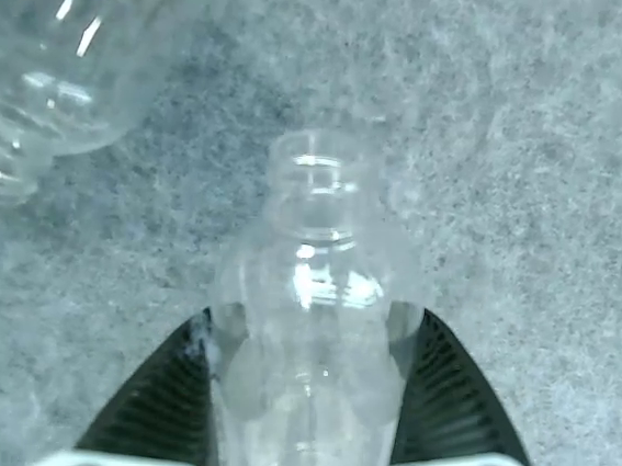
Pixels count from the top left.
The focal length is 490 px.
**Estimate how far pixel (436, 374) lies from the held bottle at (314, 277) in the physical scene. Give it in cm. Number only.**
4.3

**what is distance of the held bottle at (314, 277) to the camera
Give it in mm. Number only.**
132

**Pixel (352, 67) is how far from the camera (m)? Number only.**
0.136

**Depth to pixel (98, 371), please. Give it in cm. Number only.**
14.8

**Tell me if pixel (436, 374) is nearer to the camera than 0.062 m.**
no

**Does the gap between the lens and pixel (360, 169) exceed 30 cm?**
no

